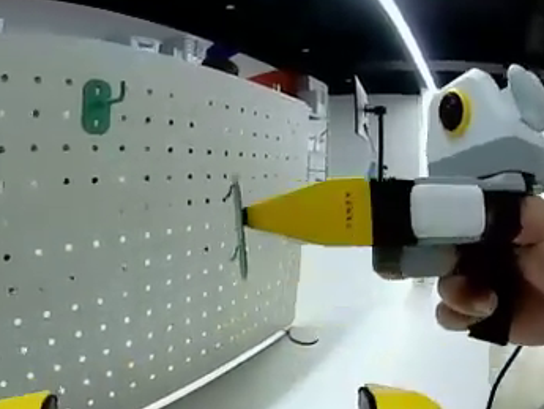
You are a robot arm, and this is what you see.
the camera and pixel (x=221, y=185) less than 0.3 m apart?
No

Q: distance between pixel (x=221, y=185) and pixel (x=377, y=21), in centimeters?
Roughly 397.6 cm.

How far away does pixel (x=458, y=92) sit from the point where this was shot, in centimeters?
Somewhere near 16.3 cm.

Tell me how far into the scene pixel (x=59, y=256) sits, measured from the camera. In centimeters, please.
21.3 cm from the camera.

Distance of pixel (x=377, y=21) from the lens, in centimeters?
340.7 cm, roughly.

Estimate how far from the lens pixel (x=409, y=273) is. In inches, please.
Somewhere near 5.5 in.

